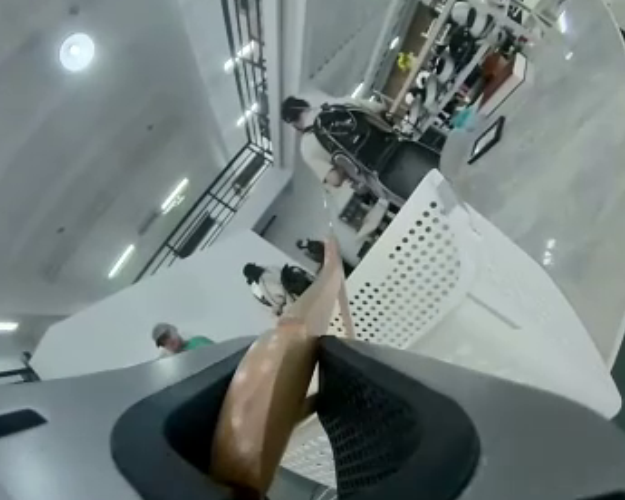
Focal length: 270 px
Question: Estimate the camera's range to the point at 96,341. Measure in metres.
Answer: Looks like 2.98 m.

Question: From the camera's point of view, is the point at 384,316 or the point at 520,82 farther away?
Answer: The point at 520,82 is further away.

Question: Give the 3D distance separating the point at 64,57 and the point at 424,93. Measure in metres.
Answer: approx 4.52 m

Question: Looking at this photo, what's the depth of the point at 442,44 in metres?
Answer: Somewhere near 2.05 m.

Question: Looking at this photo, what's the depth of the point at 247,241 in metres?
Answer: Around 3.38 m.

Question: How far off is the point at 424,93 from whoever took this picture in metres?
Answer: I'd estimate 2.57 m.

